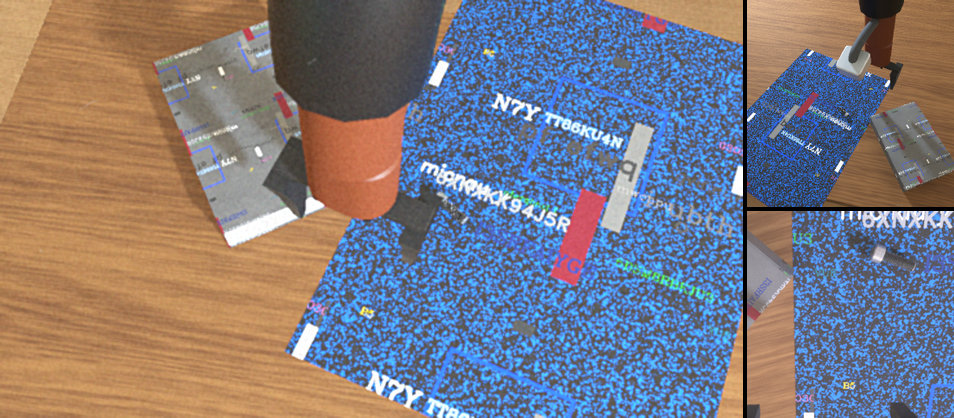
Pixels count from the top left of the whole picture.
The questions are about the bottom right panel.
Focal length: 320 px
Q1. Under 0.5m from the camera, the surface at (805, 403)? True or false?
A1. true

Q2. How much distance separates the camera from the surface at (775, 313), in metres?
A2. The depth is 0.234m.

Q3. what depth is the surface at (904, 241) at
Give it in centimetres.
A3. Approximately 22.7cm.

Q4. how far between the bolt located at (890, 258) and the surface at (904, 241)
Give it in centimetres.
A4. ~1.8cm

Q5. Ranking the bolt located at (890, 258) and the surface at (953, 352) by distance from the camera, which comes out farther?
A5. The surface at (953, 352), it's more distant.

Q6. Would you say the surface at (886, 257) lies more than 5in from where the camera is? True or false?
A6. true

